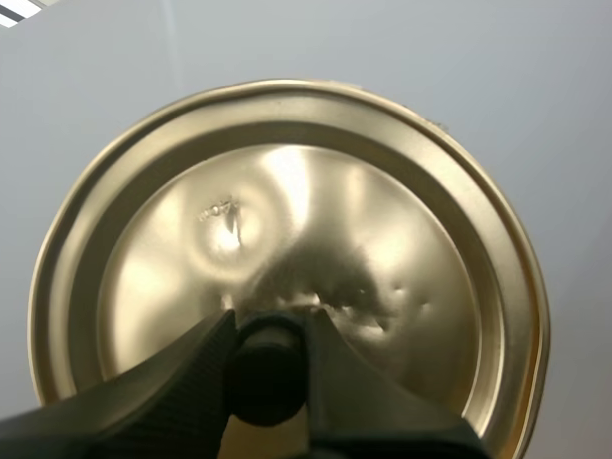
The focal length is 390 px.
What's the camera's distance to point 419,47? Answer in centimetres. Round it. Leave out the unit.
42
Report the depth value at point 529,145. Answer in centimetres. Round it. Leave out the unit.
41
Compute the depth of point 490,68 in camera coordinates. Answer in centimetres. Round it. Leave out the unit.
41
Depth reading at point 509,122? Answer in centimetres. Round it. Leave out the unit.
41
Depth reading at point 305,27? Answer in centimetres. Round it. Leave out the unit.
43
